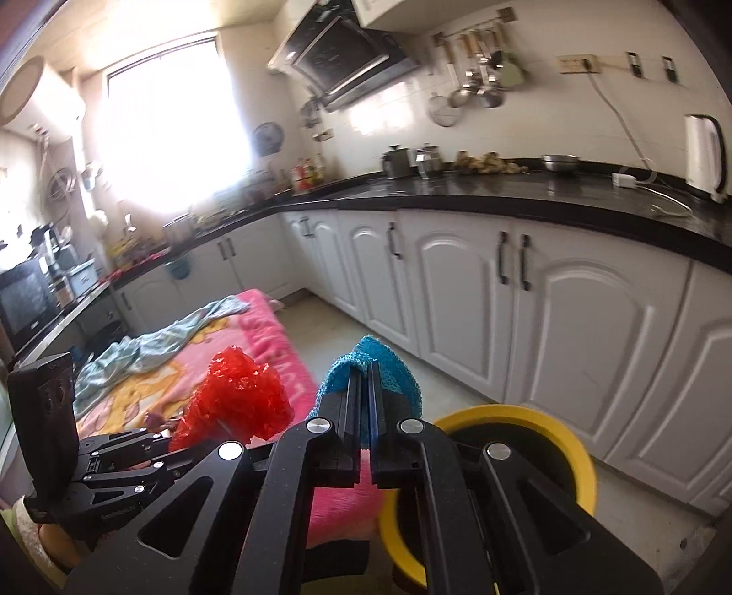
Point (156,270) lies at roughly 56.5 inches from the camera.
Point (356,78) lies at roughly 47.3 inches from the camera.
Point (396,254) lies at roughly 36.0 inches from the camera.
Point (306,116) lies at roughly 78.3 inches from the camera.
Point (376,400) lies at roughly 3.6 inches from the camera.
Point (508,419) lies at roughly 13.2 inches from the camera.
